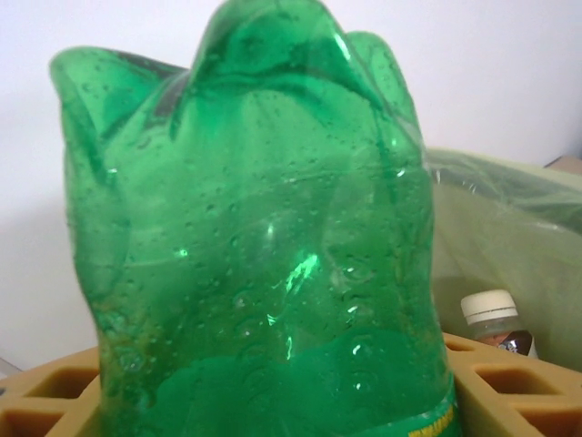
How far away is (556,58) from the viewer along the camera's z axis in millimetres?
477

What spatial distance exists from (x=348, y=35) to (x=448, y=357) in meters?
0.313

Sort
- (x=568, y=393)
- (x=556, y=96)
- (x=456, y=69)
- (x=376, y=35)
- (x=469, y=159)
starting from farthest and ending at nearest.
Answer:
(x=556, y=96)
(x=456, y=69)
(x=376, y=35)
(x=469, y=159)
(x=568, y=393)

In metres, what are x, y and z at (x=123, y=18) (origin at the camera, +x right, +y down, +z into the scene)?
(-0.115, -0.138, 0.245)

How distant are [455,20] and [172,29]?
0.291 metres

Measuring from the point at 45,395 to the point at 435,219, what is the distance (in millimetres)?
231

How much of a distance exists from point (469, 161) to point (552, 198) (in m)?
0.048

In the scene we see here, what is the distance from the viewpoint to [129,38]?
0.253m

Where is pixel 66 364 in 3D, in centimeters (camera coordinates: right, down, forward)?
(-4.5, 3.0, 7.2)

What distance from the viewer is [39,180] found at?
0.276 metres

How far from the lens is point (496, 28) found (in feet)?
1.314

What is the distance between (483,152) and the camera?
0.514 meters

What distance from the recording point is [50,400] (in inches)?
2.38

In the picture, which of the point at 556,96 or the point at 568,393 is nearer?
the point at 568,393

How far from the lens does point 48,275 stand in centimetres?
32.2

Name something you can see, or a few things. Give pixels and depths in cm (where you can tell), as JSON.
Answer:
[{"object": "green bottle", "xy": [255, 246]}, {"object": "bin", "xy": [518, 228], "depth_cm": 20.0}, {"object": "white-capped bottle", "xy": [491, 314], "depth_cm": 22.5}]

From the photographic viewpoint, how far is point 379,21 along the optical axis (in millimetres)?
331

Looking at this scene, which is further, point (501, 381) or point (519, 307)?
point (519, 307)
